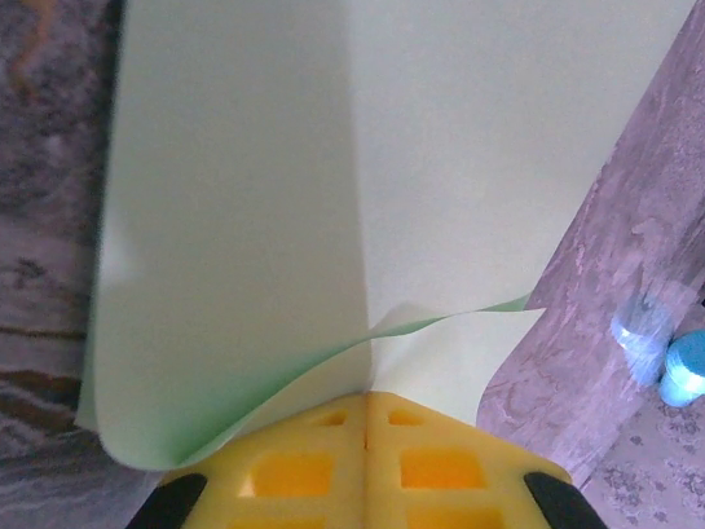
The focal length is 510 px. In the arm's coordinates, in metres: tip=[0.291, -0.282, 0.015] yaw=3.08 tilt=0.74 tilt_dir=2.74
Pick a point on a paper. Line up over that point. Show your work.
Paper: pixel (258, 179)
Where the gripper would land: (355, 415)
Gap right in the image: about -0.013 m
Gap up in the image: about 0.058 m
Image right, in the arm's axes = (cos(yaw), sin(yaw)) = (cos(3.08), sin(3.08)) = (-0.998, 0.062)
Image up, in the arm's axes = (-sin(yaw), cos(yaw)) = (-0.062, -0.998)
Move = gap right * image right + gap up * image up = -0.013 * (-0.998, 0.062) + 0.058 * (-0.062, -0.998) = (0.009, -0.059) m
Goal = tip + move = (0.291, -0.282) + (0.009, -0.059) = (0.300, -0.341) m
Distance to move = sqrt(0.009^2 + (-0.059)^2) = 0.060 m
Lined up to begin with (within 0.02 m)? 0.060 >= 0.02, so no
